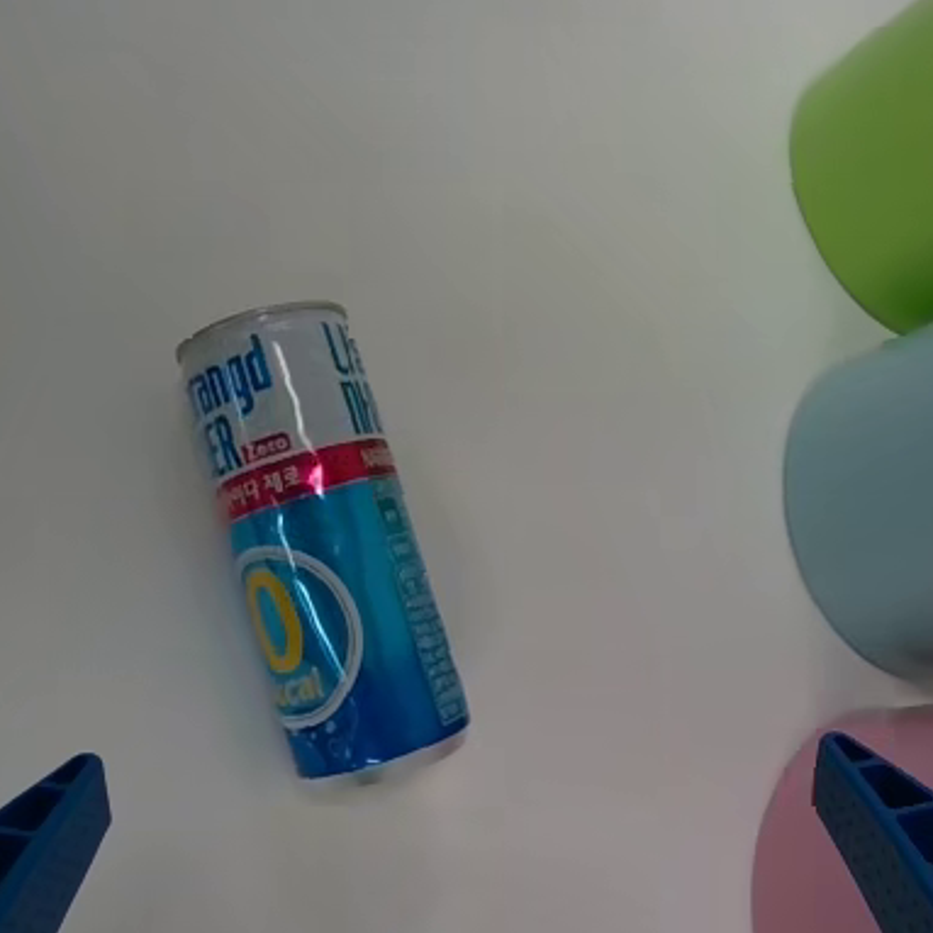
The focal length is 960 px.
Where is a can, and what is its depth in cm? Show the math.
Position in the image: (322, 542)
Edges: (254, 309), (388, 765)
Size in the image = √((388 − 254)² + (765 − 309)²) = 475 px
Actual size ≈ 12.9 cm
Distance = focal length × actual size ÷ size in the image = 960 × 12.9 ÷ 475 = 26.1 cm
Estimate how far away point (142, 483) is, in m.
0.289
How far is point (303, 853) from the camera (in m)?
0.289
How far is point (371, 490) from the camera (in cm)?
26.6
